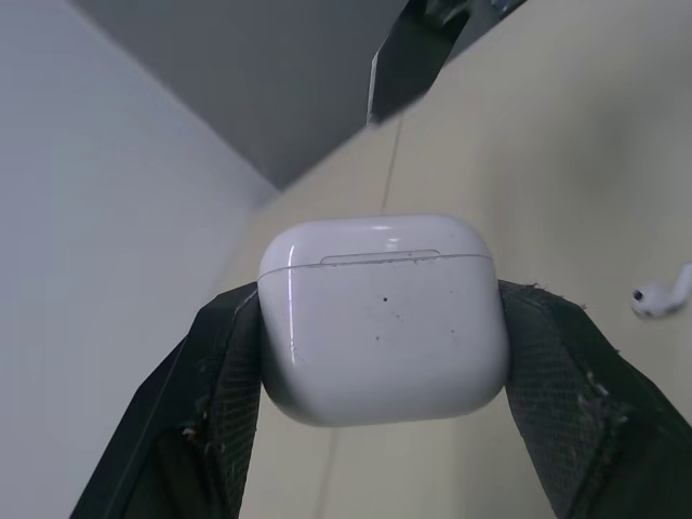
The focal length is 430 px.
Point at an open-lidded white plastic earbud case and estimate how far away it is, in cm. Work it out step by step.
Pixel: (383, 307)
Edge pixels: (264, 328), (502, 311)
Size in pixels = sqrt((502 - 264)^2 + (328 - 311)^2) = 239 px
Actual size: about 4.8 cm
Distance = focal length * actual size / size in pixels = 430 * 4.8 / 239 = 8.6 cm
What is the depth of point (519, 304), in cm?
8.3
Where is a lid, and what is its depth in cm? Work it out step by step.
Pixel: (378, 238)
Edge pixels: (266, 250), (477, 233)
Size in pixels = sqrt((477 - 266)^2 + (250 - 233)^2) = 212 px
Actual size: about 4.6 cm
Distance = focal length * actual size / size in pixels = 430 * 4.6 / 212 = 9.3 cm
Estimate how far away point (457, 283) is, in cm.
8.5
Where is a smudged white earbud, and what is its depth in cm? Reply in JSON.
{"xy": [654, 300], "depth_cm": 18.8}
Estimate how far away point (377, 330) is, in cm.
8.1
